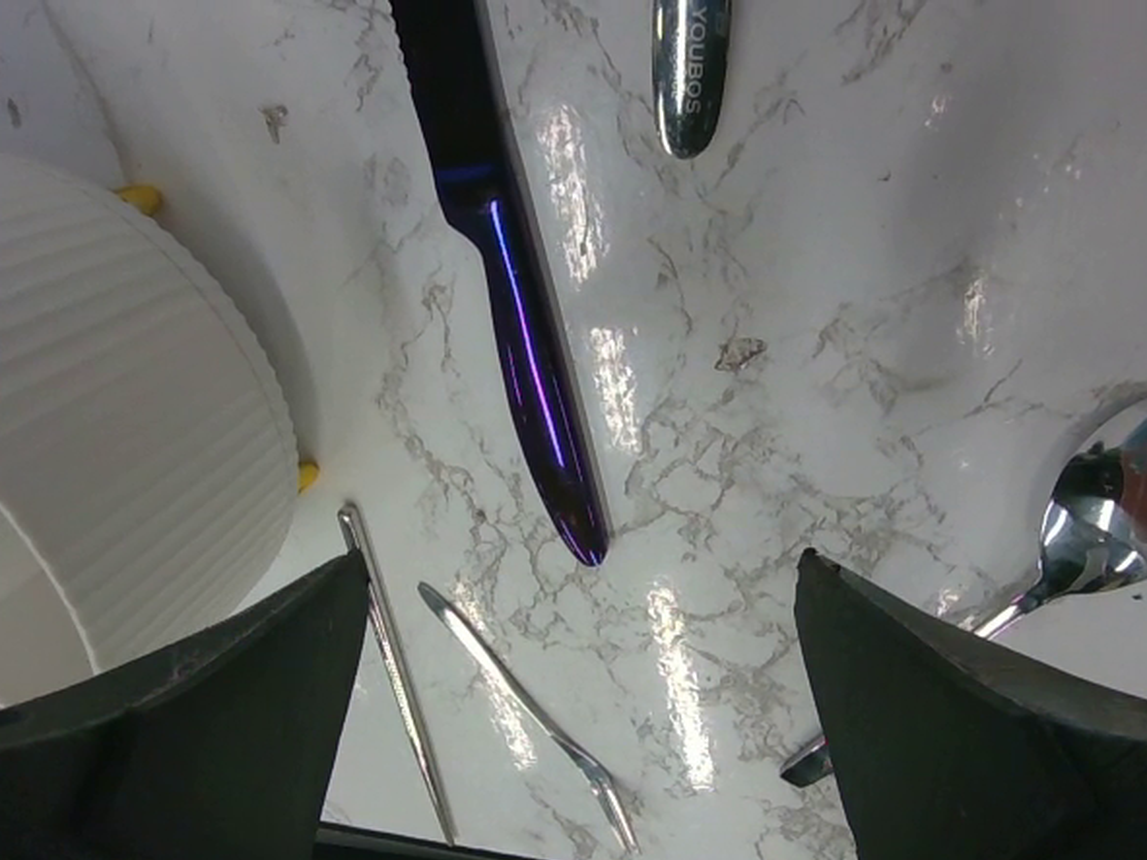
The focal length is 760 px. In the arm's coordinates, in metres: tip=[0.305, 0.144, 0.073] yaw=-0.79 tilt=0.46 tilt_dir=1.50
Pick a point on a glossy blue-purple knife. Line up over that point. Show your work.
Glossy blue-purple knife: at (478, 173)
Where the gripper would land: (653, 433)
Error right in the picture ≈ -0.042 m
Error up in the picture ≈ 0.064 m
Picture right, in the arm's axes = (cos(yaw), sin(yaw)) = (cos(-0.79), sin(-0.79)) = (0.704, -0.710)
Picture up, in the arm's axes = (-sin(yaw), cos(yaw)) = (0.710, 0.704)
Move = error right × picture right + error up × picture up = -0.042 × (0.704, -0.710) + 0.064 × (0.710, 0.704) = (0.016, 0.075) m
Target = tip + move = (0.305, 0.144) + (0.016, 0.075) = (0.321, 0.219) m
Length of the move = √(0.016² + 0.075²) = 0.077 m
Lined up already (within 0.02 m)? 0.077 ≥ 0.02, so no
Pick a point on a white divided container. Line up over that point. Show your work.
White divided container: at (136, 461)
Where the gripper would land: (653, 433)
Error right in the picture ≈ -0.098 m
Error up in the picture ≈ 0.013 m, ignoring height (the point only appears below the landing spot because of the viewpoint)
Picture right, in the arm's axes = (cos(yaw), sin(yaw)) = (cos(-0.79), sin(-0.79)) = (0.704, -0.710)
Picture up, in the arm's axes = (-sin(yaw), cos(yaw)) = (0.710, 0.704)
Move = error right × picture right + error up × picture up = -0.098 × (0.704, -0.710) + 0.013 × (0.710, 0.704) = (-0.060, 0.079) m
Target = tip + move = (0.305, 0.144) + (-0.060, 0.079) = (0.245, 0.223) m
Length of the move = √((-0.060)² + 0.079²) = 0.099 m
Lined up already (within 0.02 m)? 0.099 ≥ 0.02, so no
